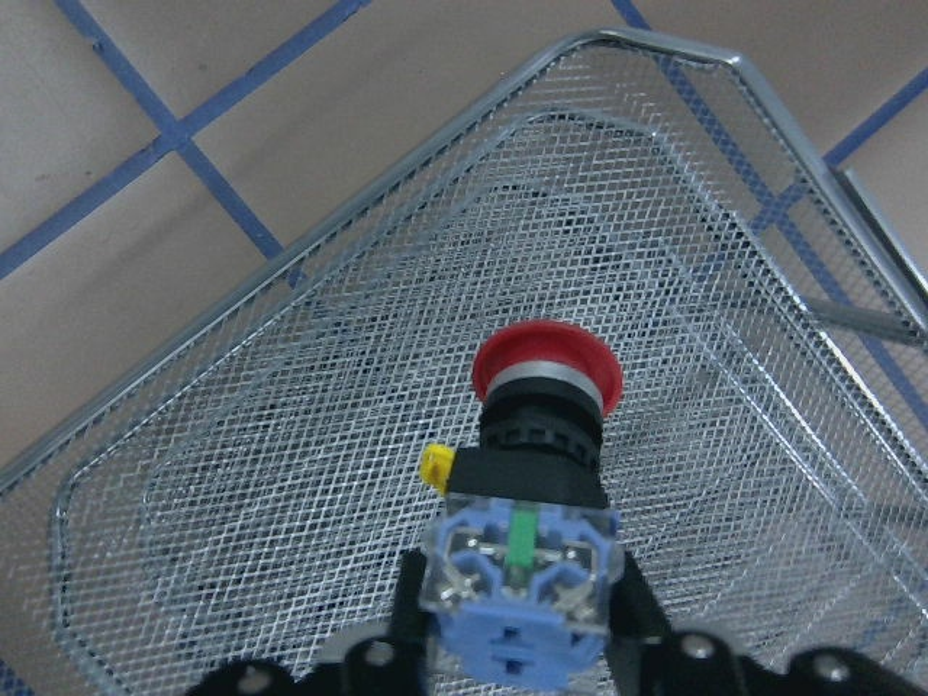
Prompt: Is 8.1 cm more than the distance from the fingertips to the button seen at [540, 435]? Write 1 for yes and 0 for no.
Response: 1

